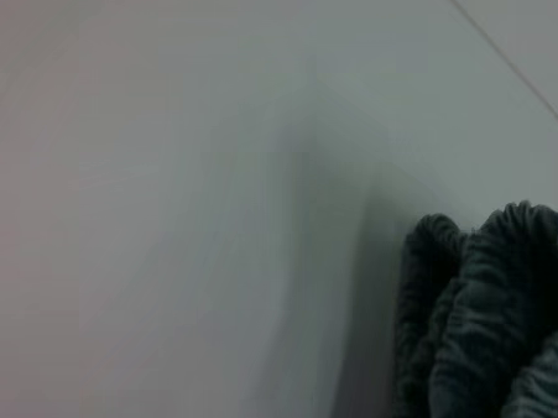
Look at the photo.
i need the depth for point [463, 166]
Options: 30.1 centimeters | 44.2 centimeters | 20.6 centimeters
30.1 centimeters
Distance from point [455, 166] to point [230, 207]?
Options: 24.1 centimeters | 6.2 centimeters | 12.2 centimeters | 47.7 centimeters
12.2 centimeters
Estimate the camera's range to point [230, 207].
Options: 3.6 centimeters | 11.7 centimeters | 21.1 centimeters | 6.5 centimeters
21.1 centimeters
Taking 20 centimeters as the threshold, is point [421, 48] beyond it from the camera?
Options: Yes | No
Yes
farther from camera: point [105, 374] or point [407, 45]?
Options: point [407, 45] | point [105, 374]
point [407, 45]
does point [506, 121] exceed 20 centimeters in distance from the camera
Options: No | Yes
Yes
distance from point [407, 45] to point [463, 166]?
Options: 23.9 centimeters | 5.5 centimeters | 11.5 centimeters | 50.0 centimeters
5.5 centimeters
